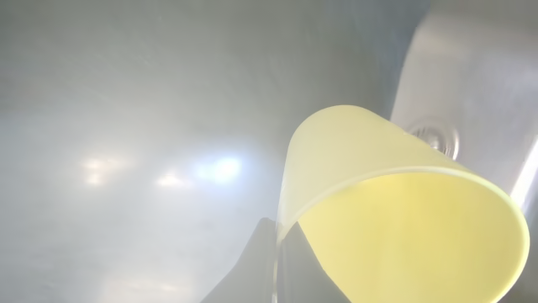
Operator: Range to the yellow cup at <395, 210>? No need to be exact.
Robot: It's roughly 136 mm from the lens.
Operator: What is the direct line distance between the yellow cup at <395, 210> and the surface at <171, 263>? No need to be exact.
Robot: Best guess: 139 mm.
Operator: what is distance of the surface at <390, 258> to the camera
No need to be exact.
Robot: Around 123 mm.
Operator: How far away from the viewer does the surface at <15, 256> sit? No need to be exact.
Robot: It's roughly 152 mm from the lens.
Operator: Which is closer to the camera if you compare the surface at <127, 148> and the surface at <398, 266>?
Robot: The surface at <398, 266> is closest.
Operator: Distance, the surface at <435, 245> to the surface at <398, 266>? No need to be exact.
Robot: That's roughly 18 mm.
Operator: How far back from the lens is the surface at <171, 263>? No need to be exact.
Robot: About 176 mm from the camera.
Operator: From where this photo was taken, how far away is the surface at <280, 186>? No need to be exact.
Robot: Approximately 176 mm.
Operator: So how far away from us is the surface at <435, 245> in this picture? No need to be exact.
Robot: Close to 113 mm.
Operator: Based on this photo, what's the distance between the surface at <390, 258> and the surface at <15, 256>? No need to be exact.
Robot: It's about 200 mm.
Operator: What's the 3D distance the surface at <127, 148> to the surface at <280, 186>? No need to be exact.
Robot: Looks like 93 mm.
